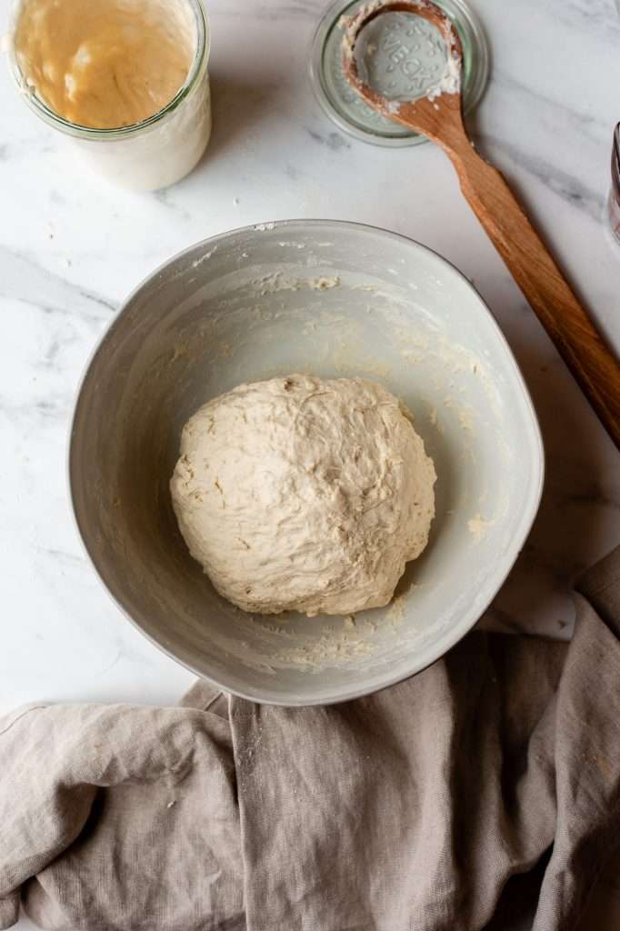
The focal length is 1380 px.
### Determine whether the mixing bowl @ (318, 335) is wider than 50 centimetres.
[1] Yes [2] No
[2]

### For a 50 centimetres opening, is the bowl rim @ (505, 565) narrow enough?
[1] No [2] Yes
[2]

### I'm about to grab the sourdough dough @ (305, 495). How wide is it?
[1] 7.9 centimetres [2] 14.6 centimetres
[2]

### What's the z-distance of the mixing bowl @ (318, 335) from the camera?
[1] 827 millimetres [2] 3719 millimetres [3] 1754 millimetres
[1]

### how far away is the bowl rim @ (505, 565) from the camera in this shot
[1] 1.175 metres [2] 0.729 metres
[2]

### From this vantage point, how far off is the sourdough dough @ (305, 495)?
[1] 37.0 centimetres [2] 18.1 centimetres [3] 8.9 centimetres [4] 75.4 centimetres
[4]

